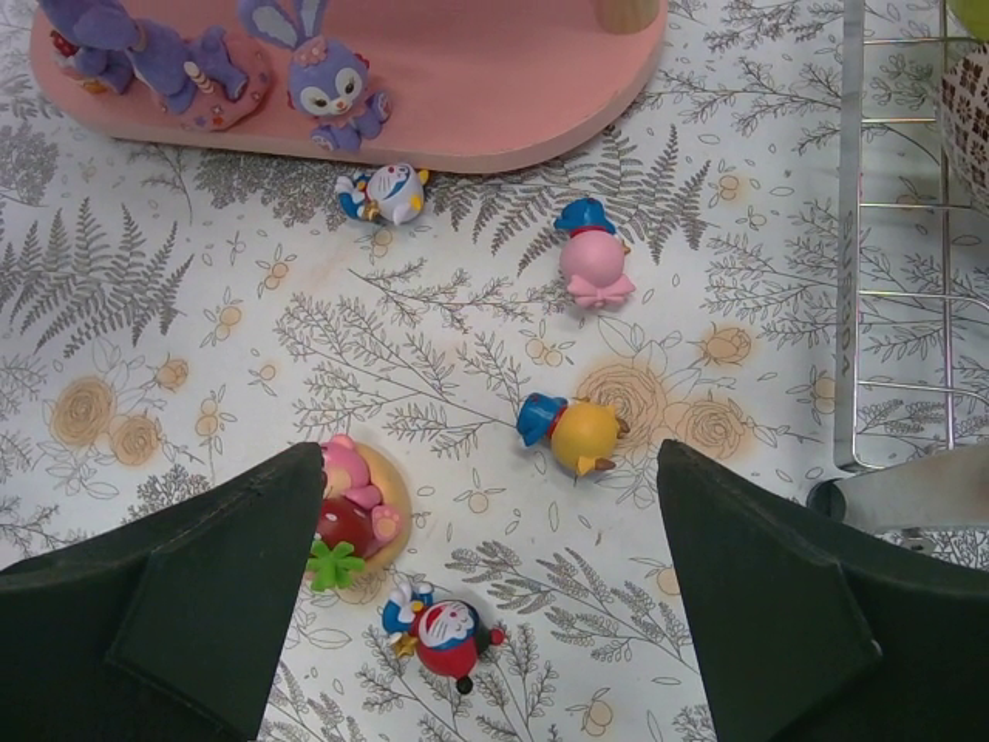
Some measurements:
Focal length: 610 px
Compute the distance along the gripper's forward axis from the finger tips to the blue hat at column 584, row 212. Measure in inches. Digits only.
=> 6.3
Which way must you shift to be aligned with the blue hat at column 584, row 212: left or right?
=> right
